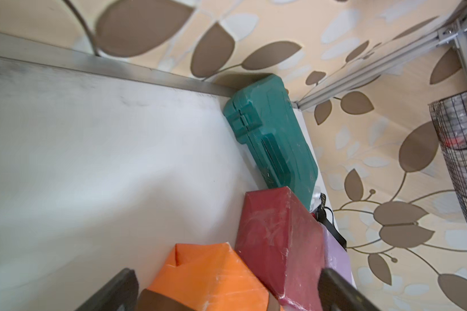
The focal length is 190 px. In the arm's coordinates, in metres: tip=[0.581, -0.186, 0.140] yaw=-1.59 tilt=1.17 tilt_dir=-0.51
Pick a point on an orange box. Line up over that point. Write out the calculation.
Orange box: at (205, 299)
Spot straight below the gripper: (129, 277)
Error right in the image ≈ 0.019 m
Error up in the image ≈ -0.012 m
Image right, in the arm's axes = (cos(yaw), sin(yaw)) = (cos(-1.59), sin(-1.59)) = (-0.019, -1.000)
Image up, in the arm's axes = (-sin(yaw), cos(yaw)) = (1.000, -0.019)
Move = error right · image right + error up · image up = 0.019 · (-0.019, -1.000) + (-0.012) · (1.000, -0.019) = (-0.012, -0.019) m
Goal = tip + move = (0.581, -0.186) + (-0.012, -0.019) = (0.569, -0.205) m
Length of the move = √((-0.012)² + (-0.019)²) = 0.022 m
Lined up before moving (within 0.02 m)? 0.022 ≥ 0.02, so no
